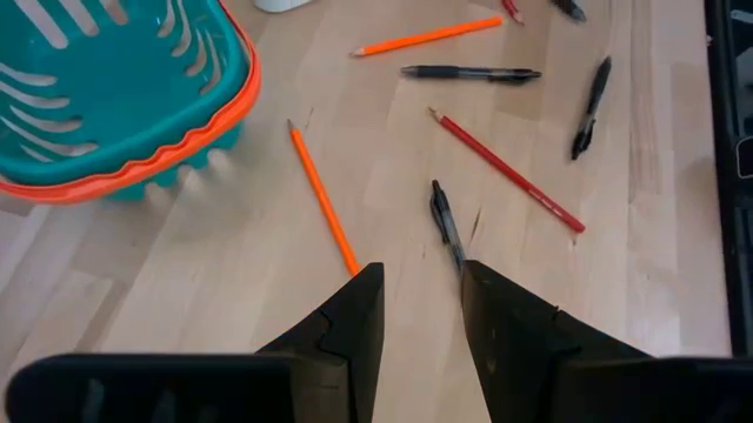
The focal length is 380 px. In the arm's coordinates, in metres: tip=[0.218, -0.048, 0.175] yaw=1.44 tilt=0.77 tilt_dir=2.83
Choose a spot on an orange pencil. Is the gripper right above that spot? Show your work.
Orange pencil: at (324, 201)
Where the gripper would land: (351, 340)
Error right in the image ≈ -0.026 m
Error up in the image ≈ 0.107 m
Image right, in the arm's axes = (cos(yaw), sin(yaw)) = (cos(1.44), sin(1.44)) = (0.130, 0.991)
Image up, in the arm's axes = (-sin(yaw), cos(yaw)) = (-0.991, 0.130)
Move = error right × image right + error up × image up = -0.026 × (0.130, 0.991) + 0.107 × (-0.991, 0.130) = (-0.109, -0.012) m
Goal = tip + move = (0.218, -0.048) + (-0.109, -0.012) = (0.109, -0.060) m
Length of the move = √((-0.109)² + (-0.012)²) = 0.110 m
Lined up (within 0.02 m)? 0.110 ≥ 0.02, so no
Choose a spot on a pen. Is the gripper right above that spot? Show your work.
Pen: at (445, 223)
Where the gripper would land: (351, 340)
Error right in the image ≈ 0.074 m
Error up in the image ≈ 0.091 m
Image right, in the arm's axes = (cos(yaw), sin(yaw)) = (cos(1.44), sin(1.44)) = (0.130, 0.991)
Image up, in the arm's axes = (-sin(yaw), cos(yaw)) = (-0.991, 0.130)
Move = error right × image right + error up × image up = 0.074 × (0.130, 0.991) + 0.091 × (-0.991, 0.130) = (-0.081, 0.085) m
Goal = tip + move = (0.218, -0.048) + (-0.081, 0.085) = (0.137, 0.037) m
Length of the move = √((-0.081)² + 0.085²) = 0.117 m
Lined up (within 0.02 m)? 0.117 ≥ 0.02, so no
